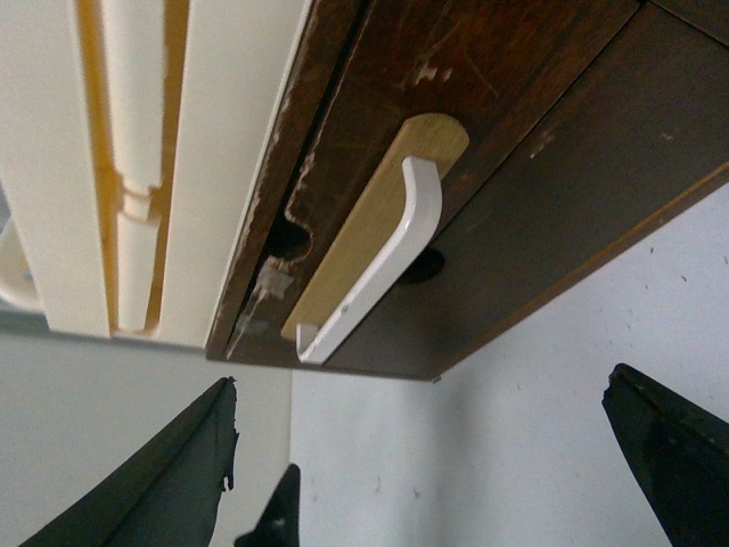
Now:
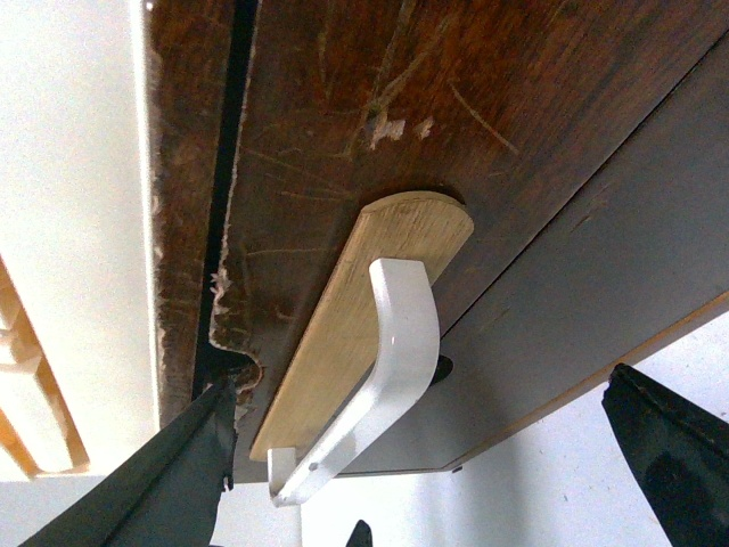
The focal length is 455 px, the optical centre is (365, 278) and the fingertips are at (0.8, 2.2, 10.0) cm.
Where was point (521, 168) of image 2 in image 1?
[499, 106]
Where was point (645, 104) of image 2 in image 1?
[572, 74]
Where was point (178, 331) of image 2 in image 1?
[268, 200]
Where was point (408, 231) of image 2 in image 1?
[429, 139]
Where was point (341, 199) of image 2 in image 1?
[393, 113]
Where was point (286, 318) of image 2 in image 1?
[340, 199]
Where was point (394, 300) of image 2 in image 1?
[417, 182]
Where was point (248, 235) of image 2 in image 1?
[335, 131]
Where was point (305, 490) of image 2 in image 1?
[332, 337]
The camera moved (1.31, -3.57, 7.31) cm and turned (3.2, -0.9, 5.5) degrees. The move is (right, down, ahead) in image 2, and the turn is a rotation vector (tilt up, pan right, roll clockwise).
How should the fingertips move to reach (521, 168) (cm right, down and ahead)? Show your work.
Match in image 1: (499, 106)
Lens distortion: small
With the camera's turn undone = (499, 106) rotated by (-3.2, 0.9, -5.5) degrees = (488, 122)
Shift in y = 122 − 168 = -46 px
Pixels from centre = 122 − 278 = -156 px
Depth = (focal length × move down − pixels from centre × move ahead) ÷ shift = (455 × (-3.57) − (-156) × 7.31) ÷ (-46) = (-1624.35 − (-1140.36)) ÷ (-46) = -483.99 ÷ (-46) = 10.5 cm
Right of the camera = (x − centre x) × depth ÷ focal length = (521 − 365) × 10.5 ÷ 455 = 3.6 cm
Down from the camera = (y − centre y) × depth ÷ focal length = (168 − 278) × 10.5 ÷ 455 = -2.5 cm
From the fingertips = (right, down, depth) − fingertips = (3.6, -2.5, 10.5) − (0.8, 2.2, 10.0) = (2.8, -4.7, 0.5) cm
Would closing now pinch that exact spot? no
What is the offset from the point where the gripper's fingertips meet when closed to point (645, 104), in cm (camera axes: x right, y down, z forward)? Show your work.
Match in image 1: (572, 74)
Lens distortion: small
With the camera's turn undone = (572, 74) rotated by (-3.2, 0.9, -5.5) degrees = (557, 84)
Shift in x = 557 − 645 = -88 px
Pixels from centre = 557 − 365 = 192 px
Depth = (focal length × move right − pixels from centre × move ahead) ÷ shift = (455 × 1.31 − 192 × 7.31) ÷ (-88) = (596.05 − 1403.52) ÷ (-88) = -807.47 ÷ (-88) = 9.2 cm
Right of the camera = (x − centre x) × depth ÷ focal length = (645 − 365) × 9.2 ÷ 455 = 5.7 cm
Down from the camera = (y − centre y) × depth ÷ focal length = (104 − 278) × 9.2 ÷ 455 = -3.5 cm
From the fingertips = (right, down, depth) − fingertips = (5.7, -3.5, 9.2) − (0.8, 2.2, 10.0) = (4.9, -5.7, -0.8) cm
Would closing now pinch that exact spot? no
